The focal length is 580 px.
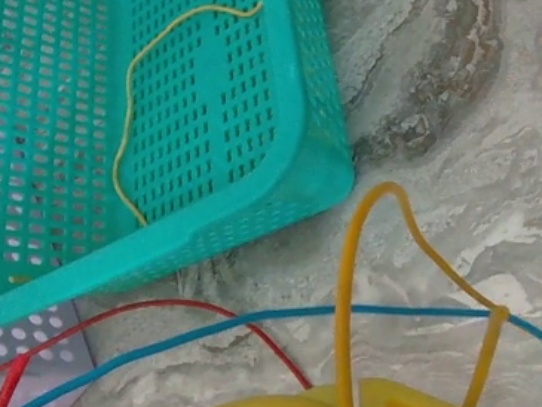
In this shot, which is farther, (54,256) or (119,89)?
(119,89)

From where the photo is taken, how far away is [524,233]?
0.255 metres

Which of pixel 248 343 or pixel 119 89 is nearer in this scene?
pixel 248 343

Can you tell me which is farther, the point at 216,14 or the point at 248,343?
the point at 216,14

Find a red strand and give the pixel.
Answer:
[158,303]

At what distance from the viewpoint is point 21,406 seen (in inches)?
15.28

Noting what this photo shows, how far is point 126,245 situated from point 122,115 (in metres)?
0.238

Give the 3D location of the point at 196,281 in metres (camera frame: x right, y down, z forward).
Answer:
(-0.046, 0.050, 0.380)

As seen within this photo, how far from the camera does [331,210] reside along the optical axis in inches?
12.91

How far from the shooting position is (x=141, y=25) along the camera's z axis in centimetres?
49.6

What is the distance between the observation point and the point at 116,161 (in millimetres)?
449

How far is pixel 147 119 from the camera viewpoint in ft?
1.489

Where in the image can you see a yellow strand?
(346, 281)

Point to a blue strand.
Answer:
[317, 311]

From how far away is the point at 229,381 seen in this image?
13.48 inches

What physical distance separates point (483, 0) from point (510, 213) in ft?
0.400

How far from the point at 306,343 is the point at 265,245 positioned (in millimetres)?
66

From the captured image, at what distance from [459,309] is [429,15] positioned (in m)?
0.168

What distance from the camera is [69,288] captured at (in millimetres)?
280

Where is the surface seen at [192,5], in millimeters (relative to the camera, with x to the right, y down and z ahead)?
(-60, -154, 458)
